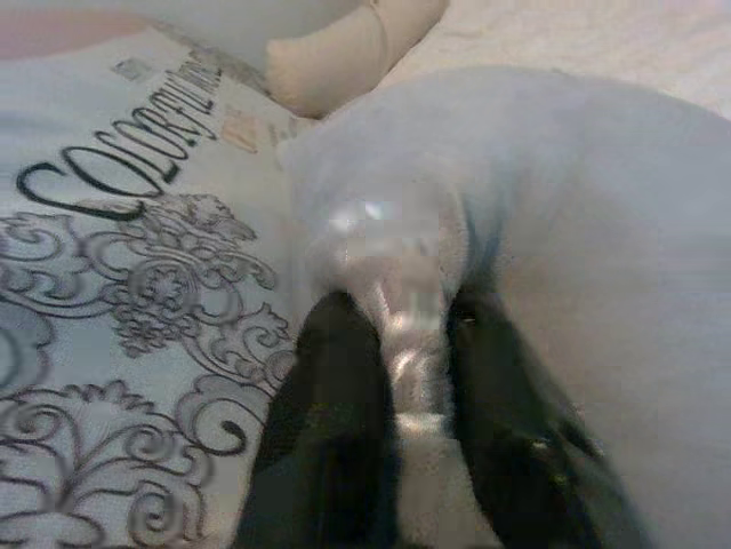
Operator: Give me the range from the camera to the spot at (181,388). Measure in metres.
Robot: 0.185 m
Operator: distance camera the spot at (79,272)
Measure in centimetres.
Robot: 20.7 cm
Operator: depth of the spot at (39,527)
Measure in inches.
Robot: 4.9 in
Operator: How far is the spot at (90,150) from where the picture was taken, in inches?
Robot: 12.1 in
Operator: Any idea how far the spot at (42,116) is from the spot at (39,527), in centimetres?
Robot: 29.2 cm
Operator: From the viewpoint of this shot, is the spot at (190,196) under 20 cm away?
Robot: nope
